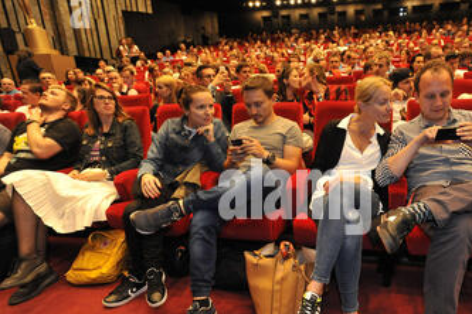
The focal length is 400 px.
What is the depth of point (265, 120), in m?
2.020
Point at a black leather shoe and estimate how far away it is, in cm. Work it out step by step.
Location: (156, 218)
Edge pixels: (133, 225), (180, 210)
Apparent size = sqrt((180 - 133)^2 + (225 - 210)^2) = 49 px
Real size ≈ 21.8 cm
Distance = focal length * real size / apparent size = 400 * 21.8 / 49 = 178.0 cm
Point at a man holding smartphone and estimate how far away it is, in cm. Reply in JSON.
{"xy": [450, 205], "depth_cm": 146.3}
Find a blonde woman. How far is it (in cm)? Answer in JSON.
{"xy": [343, 212], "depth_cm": 157.2}
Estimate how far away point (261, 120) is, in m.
2.005
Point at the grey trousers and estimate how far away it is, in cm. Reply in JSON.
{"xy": [464, 234], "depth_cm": 144.6}
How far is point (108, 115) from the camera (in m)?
2.228
